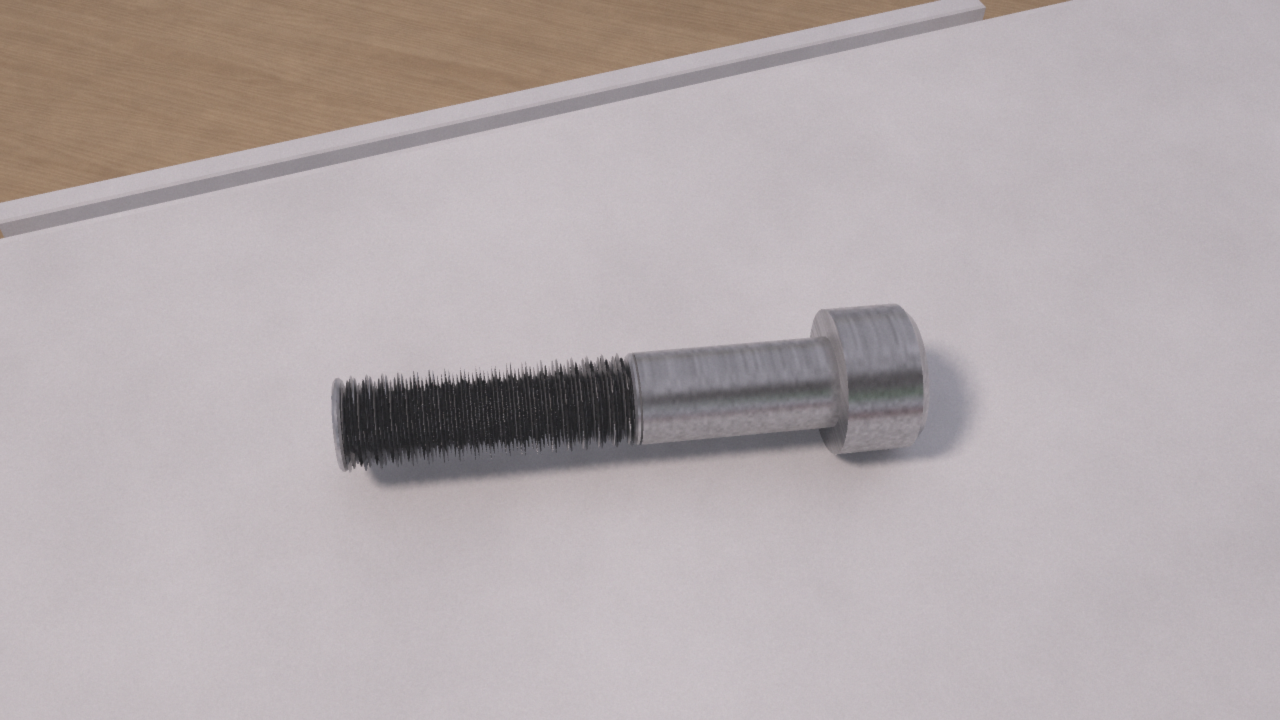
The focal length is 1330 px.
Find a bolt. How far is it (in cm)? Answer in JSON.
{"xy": [661, 396], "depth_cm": 26.9}
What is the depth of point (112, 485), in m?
0.278
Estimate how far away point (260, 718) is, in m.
0.244
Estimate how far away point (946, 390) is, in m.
0.303
